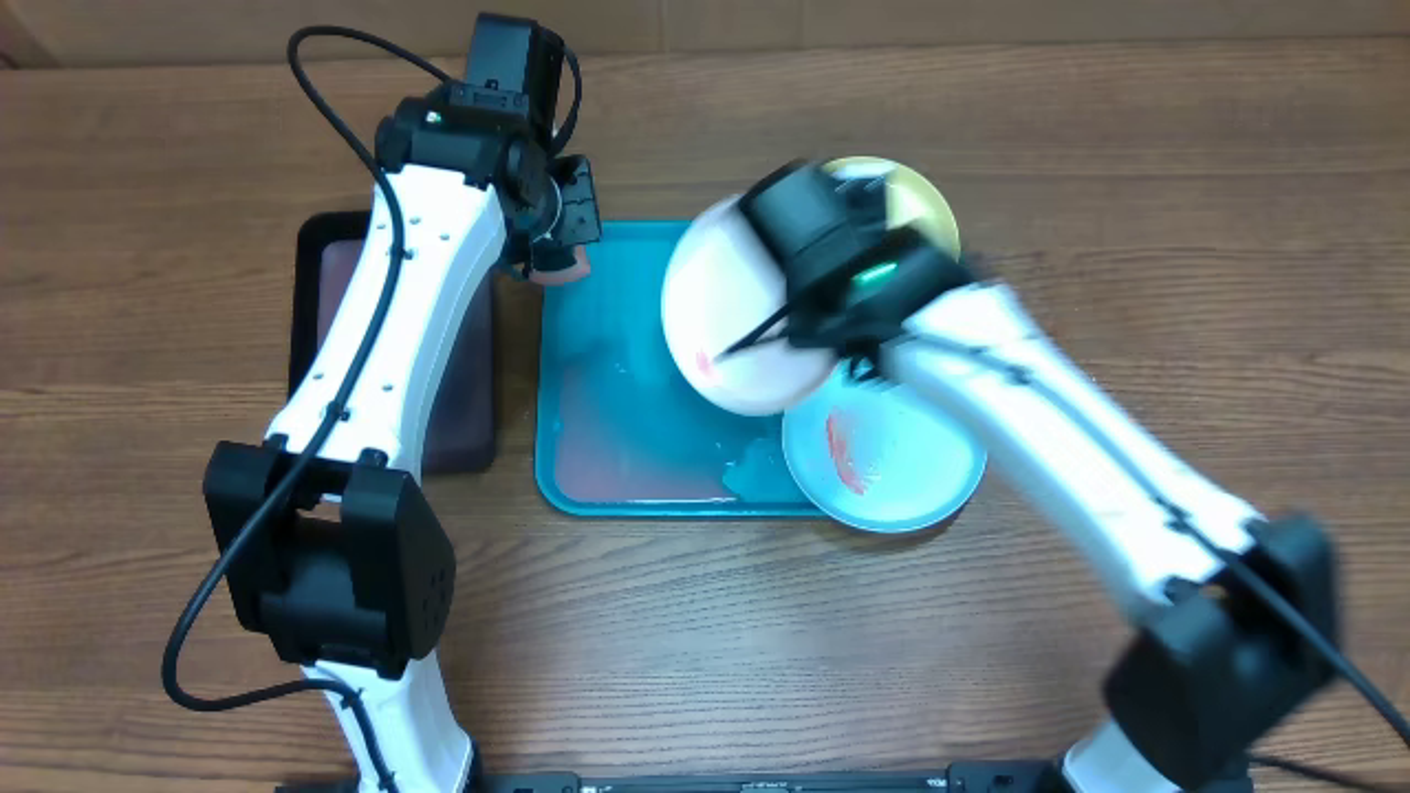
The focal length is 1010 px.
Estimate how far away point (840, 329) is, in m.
0.538
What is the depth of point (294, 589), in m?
0.490
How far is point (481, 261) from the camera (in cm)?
55.8
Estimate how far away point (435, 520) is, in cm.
49.6
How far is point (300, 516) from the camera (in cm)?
52.7
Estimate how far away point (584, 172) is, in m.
0.740
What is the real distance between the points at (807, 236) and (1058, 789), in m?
0.428
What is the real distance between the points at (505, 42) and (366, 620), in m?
0.354
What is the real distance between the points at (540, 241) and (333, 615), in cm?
32.9
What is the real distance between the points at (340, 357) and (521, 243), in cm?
25.2
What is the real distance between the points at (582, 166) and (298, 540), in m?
0.358
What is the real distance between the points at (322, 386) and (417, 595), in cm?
11.0
